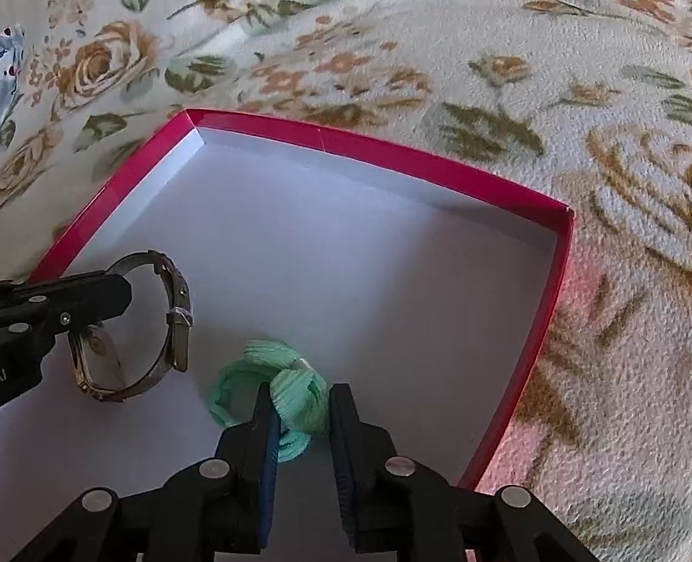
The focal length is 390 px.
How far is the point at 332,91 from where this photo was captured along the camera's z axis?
22.6 cm

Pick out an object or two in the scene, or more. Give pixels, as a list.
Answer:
- green hair tie (281, 391)

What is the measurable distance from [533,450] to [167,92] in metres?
0.363

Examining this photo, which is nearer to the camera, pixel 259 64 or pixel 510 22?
pixel 510 22

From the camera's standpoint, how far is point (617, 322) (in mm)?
120

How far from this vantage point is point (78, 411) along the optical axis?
14.1 cm

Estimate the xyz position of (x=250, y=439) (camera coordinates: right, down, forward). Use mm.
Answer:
(-23, 40, 89)

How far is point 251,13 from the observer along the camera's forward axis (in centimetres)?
29.0

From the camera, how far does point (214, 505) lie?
0.220ft

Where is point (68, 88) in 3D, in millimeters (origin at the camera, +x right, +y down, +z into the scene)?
(-339, -252, 347)

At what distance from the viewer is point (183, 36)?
0.304 meters

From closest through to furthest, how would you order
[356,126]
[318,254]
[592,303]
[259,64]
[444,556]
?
[444,556]
[592,303]
[318,254]
[356,126]
[259,64]

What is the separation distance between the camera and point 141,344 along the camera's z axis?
154 millimetres

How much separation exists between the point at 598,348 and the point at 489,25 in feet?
0.763

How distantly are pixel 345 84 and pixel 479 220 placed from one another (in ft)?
0.451

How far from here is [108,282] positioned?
0.139 m

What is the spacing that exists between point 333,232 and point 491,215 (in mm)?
68

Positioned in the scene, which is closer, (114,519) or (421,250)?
(114,519)
